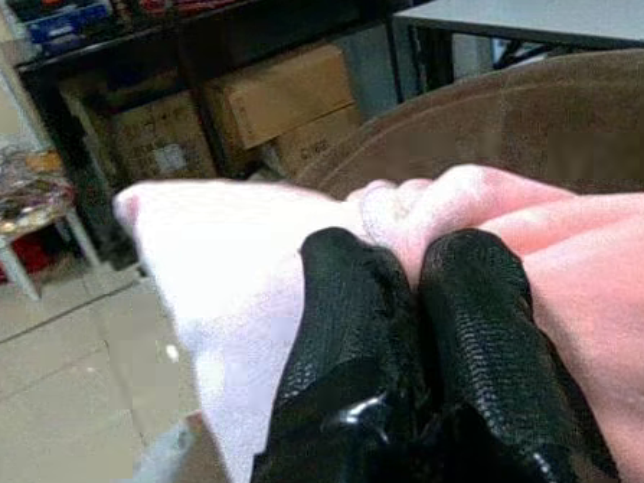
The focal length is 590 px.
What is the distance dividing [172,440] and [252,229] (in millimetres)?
761

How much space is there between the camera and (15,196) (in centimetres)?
172.6

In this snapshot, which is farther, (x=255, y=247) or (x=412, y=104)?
(x=412, y=104)

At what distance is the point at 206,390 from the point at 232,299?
0.019 metres

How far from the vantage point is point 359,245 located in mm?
86

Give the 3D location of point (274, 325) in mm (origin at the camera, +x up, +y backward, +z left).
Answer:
(-16, -113, 9)

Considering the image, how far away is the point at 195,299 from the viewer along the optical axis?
0.130 metres

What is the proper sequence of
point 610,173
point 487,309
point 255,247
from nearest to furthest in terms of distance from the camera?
point 487,309 < point 255,247 < point 610,173

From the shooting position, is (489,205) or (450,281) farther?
(489,205)

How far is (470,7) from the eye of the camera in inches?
36.59

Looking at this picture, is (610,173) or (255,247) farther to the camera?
(610,173)

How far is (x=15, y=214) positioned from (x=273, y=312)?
185.0 centimetres

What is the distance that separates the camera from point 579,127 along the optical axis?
0.579 metres

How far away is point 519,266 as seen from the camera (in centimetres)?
7.9

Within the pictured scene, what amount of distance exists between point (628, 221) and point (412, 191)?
4.0 centimetres

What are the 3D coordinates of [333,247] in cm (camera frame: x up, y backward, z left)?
(-0.1, -8.6, -0.2)

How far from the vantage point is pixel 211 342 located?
4.82 inches

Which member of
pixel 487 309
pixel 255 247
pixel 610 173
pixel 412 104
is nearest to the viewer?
pixel 487 309

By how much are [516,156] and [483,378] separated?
0.609 m

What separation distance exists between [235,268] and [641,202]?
0.082 metres

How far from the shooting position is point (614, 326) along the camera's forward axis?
0.084 metres

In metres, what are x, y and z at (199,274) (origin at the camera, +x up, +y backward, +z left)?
(-0.007, -0.136, 0.028)

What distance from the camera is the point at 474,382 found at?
6.2 cm
